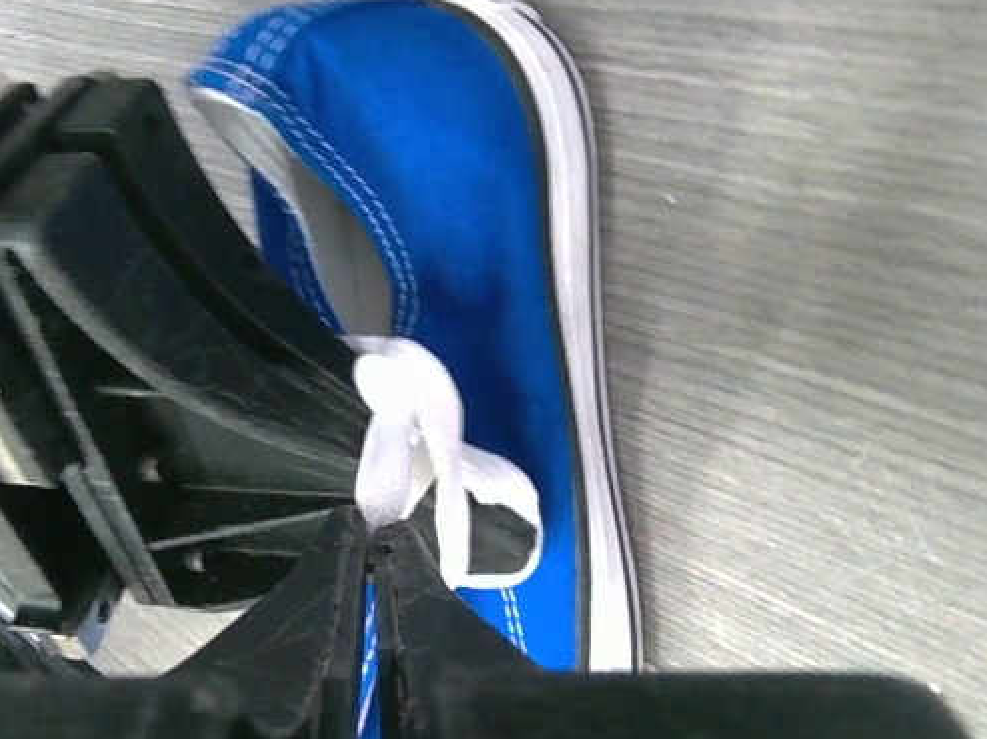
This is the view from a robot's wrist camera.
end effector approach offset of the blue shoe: 0.070 m.
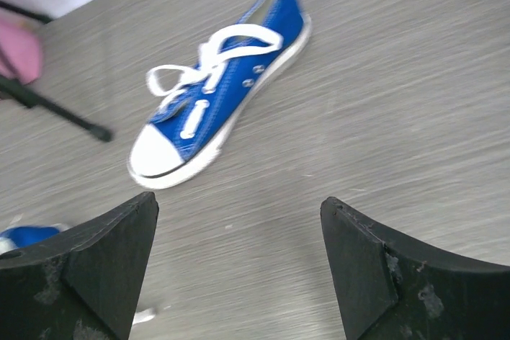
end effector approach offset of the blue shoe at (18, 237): 0.069 m.
